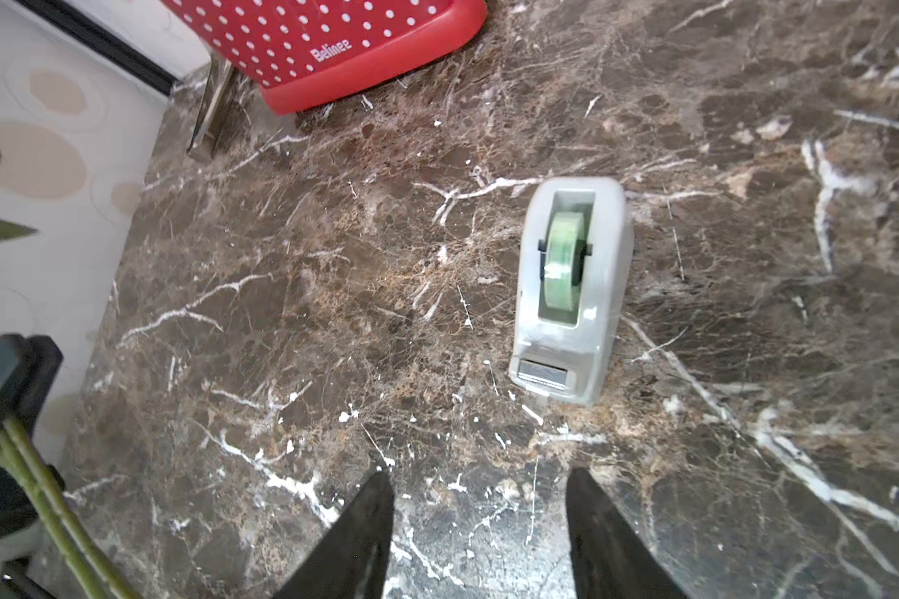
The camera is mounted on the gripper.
Question: My fingers need to get to the grey tape dispenser at (571, 288). Left or right, up or down, forward or back, by how much each?
Answer: 0.046m to the right, 0.014m up and 0.094m forward

